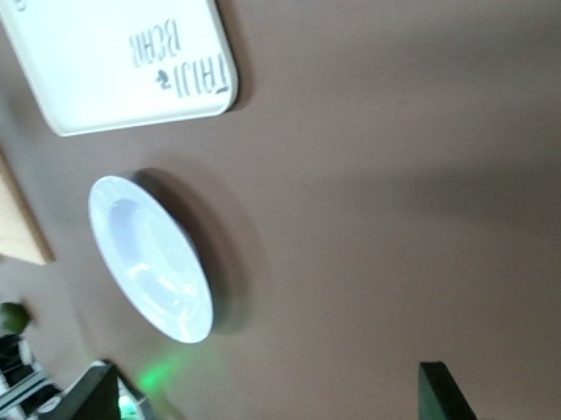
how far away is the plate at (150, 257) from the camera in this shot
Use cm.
64
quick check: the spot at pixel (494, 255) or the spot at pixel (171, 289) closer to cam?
spot at pixel (494, 255)
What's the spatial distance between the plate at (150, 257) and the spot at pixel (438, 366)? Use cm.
54
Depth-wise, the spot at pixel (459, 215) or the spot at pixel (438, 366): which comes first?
spot at pixel (438, 366)
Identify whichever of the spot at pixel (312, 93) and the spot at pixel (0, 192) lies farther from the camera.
spot at pixel (0, 192)
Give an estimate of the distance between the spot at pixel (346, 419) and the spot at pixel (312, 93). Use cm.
34
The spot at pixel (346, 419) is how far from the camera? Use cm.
52
